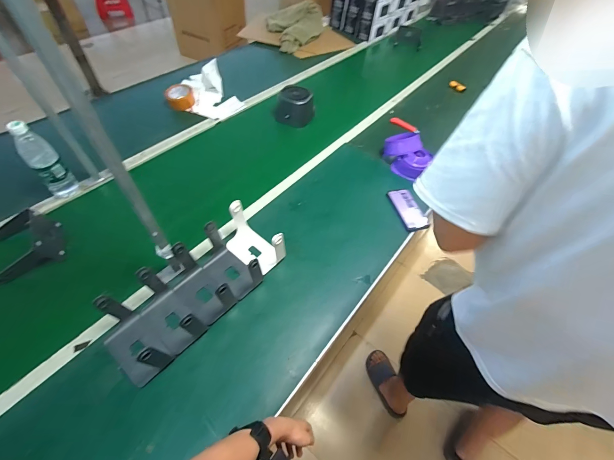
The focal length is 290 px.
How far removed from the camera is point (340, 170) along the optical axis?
40.36 inches

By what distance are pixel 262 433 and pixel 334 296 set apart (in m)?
0.356

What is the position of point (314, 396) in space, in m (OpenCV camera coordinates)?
(0.036, 0.766, 1.342)

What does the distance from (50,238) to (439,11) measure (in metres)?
2.831

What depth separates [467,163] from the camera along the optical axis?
0.380m

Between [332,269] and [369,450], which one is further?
[369,450]

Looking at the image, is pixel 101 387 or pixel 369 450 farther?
pixel 369 450

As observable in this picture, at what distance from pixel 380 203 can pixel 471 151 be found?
59.1 centimetres

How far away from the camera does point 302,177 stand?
1.004 metres

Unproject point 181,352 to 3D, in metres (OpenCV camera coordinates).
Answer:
(-0.274, 0.270, 0.641)

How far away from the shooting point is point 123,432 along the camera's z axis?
1.819 feet

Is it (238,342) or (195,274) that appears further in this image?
(195,274)

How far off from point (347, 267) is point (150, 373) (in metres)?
0.523

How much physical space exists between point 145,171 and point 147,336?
1.713 ft

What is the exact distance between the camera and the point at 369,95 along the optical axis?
6.827 ft

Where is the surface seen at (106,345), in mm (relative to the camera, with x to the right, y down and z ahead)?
(-442, 254, 643)

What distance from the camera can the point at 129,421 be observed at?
1.855ft

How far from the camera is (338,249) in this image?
0.857 metres

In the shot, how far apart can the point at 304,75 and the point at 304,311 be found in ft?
3.978

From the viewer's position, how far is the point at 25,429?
0.563 m

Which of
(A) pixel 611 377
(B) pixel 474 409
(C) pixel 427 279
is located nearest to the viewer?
(A) pixel 611 377

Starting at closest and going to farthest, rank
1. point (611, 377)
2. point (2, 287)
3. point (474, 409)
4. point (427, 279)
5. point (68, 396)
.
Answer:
point (611, 377) < point (68, 396) < point (2, 287) < point (474, 409) < point (427, 279)

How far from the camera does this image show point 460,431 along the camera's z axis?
1158mm
